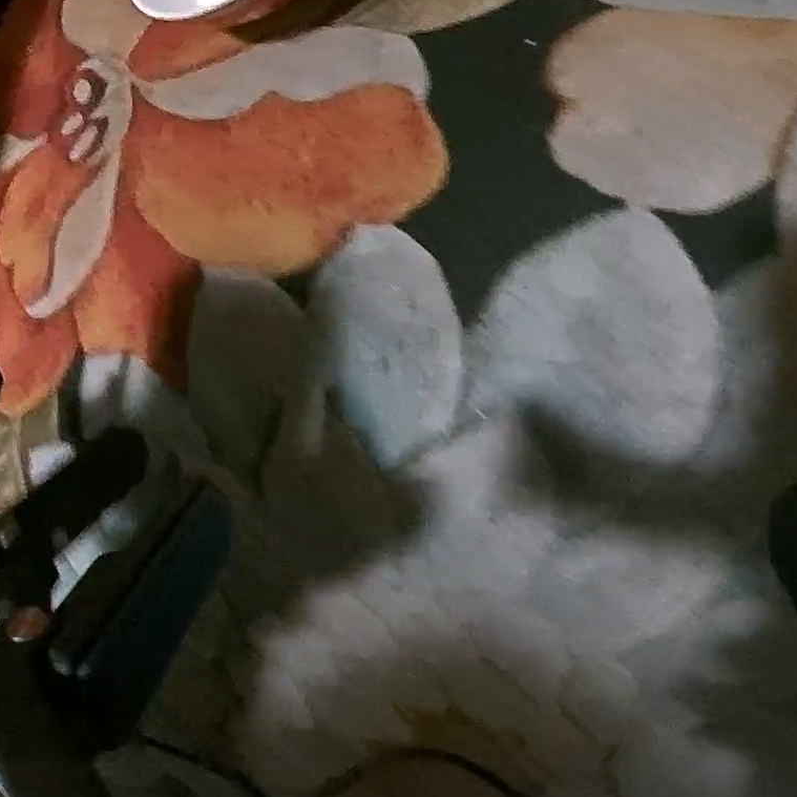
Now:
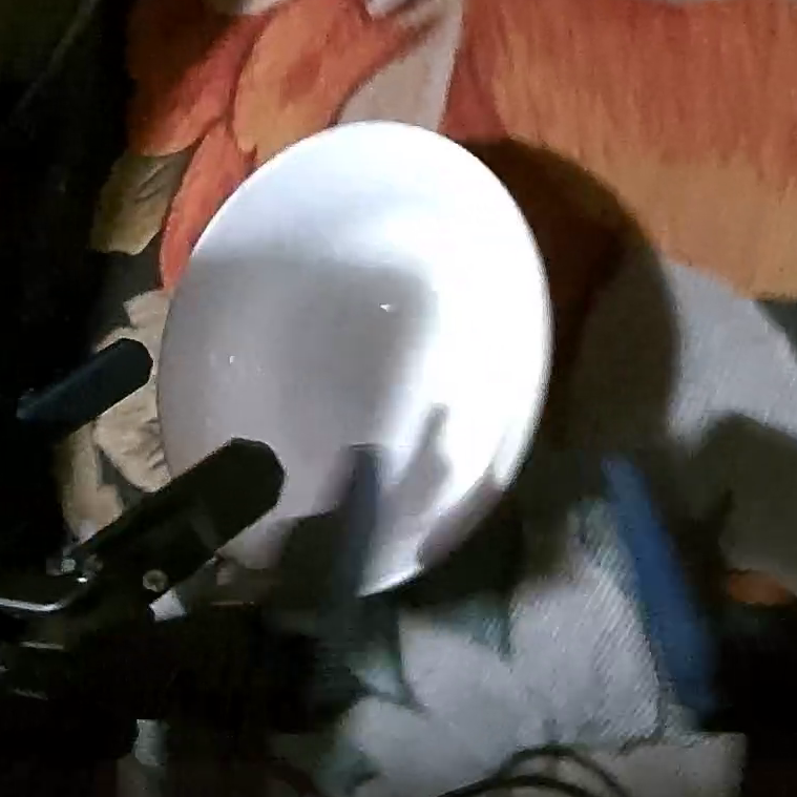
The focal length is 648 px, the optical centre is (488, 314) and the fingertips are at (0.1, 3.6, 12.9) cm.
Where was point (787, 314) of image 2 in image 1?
[287, 282]
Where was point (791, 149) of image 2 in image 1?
[283, 187]
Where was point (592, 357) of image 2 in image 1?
[194, 339]
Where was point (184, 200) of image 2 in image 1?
out of view
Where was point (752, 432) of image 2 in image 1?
[282, 356]
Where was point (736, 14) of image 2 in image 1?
[255, 117]
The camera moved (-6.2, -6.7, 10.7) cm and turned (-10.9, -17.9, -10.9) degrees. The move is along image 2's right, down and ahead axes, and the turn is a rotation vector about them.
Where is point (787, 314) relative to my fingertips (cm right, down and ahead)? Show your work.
Same point in image 1: (287, 282)
Lens distortion: too large to triangulate
Depth ≈ 14.0 cm
Right of the camera ≈ 7.0 cm
Down from the camera ≈ 0.0 cm
From the fingertips = (right, down, depth) - fingertips = (7.0, 0.0, 14.0) - (0.1, 3.6, 12.9) = (6.9, -3.6, 1.1) cm
Between the fingers? no
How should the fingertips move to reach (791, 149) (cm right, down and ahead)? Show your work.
Same point in image 1: (283, 187)
Lens distortion: too large to triangulate
Depth ≈ 13.9 cm
Right of the camera ≈ 7.2 cm
Down from the camera ≈ -3.9 cm
From the fingertips = (right, down, depth) - fingertips = (7.2, -3.9, 13.9) - (0.1, 3.6, 12.9) = (7.1, -7.5, 1.0) cm
Between the fingers? no
